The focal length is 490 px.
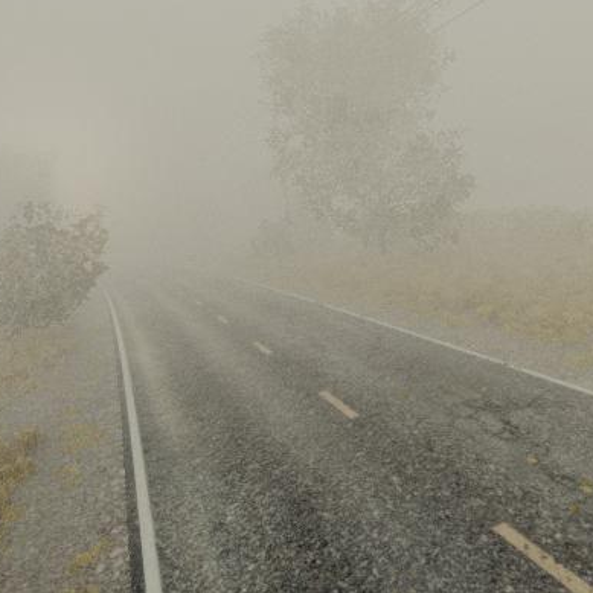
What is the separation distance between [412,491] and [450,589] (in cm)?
159

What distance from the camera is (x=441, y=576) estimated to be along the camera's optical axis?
5.30 meters

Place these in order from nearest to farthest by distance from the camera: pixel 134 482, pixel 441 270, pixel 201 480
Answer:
pixel 201 480, pixel 134 482, pixel 441 270

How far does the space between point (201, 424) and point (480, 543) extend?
19.6 feet

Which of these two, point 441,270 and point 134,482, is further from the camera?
point 441,270

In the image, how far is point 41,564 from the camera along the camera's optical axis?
7.33 meters

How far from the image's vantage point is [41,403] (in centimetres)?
1418

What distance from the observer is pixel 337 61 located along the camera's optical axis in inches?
905

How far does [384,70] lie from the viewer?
75.4 feet

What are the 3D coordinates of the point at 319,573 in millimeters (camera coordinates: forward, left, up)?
(5734, -264, -2933)

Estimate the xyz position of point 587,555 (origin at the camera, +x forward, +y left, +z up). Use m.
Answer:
(5.14, -2.91, -2.54)

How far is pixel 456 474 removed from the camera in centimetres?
683

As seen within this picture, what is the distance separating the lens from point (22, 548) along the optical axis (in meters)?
7.80

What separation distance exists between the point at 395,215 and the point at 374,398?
52.8 ft

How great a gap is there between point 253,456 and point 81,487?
3.18 meters

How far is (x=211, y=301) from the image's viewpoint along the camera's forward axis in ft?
77.0

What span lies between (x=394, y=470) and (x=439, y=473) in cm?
64

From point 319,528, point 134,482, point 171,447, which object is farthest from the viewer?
point 171,447

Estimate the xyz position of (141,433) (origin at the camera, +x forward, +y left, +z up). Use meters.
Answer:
(10.47, 3.11, -2.67)

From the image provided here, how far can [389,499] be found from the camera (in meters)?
6.64

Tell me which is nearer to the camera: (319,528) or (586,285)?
(319,528)
